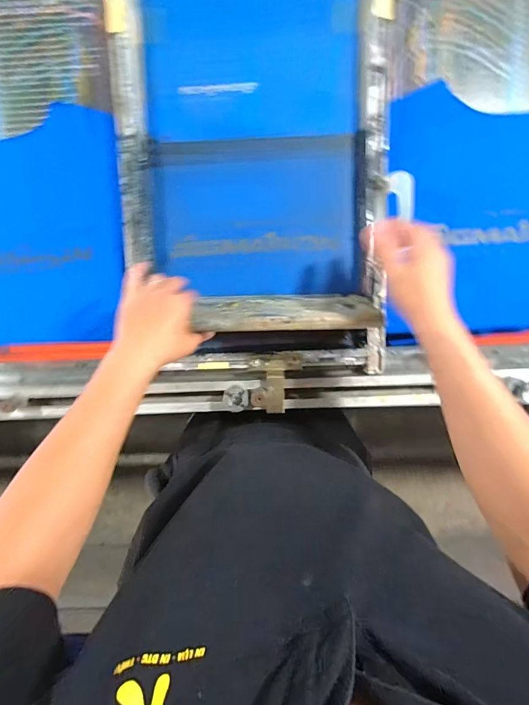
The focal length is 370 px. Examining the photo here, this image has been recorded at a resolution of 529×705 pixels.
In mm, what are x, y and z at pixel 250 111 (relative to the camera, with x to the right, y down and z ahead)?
(-23, -368, 553)

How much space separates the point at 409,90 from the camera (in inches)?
21.79

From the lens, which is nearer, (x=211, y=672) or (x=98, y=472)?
(x=211, y=672)

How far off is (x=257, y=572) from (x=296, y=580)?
0.027m

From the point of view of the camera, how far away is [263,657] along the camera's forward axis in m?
0.202

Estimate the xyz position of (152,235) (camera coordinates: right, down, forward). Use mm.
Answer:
(-177, -186, 571)

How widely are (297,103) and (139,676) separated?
657 mm

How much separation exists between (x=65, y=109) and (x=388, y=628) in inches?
29.50

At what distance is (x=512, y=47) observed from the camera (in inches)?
21.74

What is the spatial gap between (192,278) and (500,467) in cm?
47.4

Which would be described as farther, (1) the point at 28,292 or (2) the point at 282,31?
(1) the point at 28,292

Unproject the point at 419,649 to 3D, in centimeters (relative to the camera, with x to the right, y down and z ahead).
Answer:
(8.1, 15.7, 20.2)

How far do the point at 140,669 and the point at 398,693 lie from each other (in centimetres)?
13.0

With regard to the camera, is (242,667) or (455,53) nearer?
(242,667)

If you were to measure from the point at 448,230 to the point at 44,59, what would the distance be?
0.693m

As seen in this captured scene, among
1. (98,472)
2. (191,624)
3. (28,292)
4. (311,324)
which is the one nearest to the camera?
(191,624)

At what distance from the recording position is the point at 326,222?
57.3 cm

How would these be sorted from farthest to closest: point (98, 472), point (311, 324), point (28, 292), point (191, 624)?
point (28, 292) → point (311, 324) → point (98, 472) → point (191, 624)

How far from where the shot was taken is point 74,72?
55.8 centimetres

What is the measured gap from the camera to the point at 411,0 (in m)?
0.539

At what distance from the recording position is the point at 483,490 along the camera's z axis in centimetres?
38.0

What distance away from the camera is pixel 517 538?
34.9 cm

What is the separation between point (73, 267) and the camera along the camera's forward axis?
0.598 meters
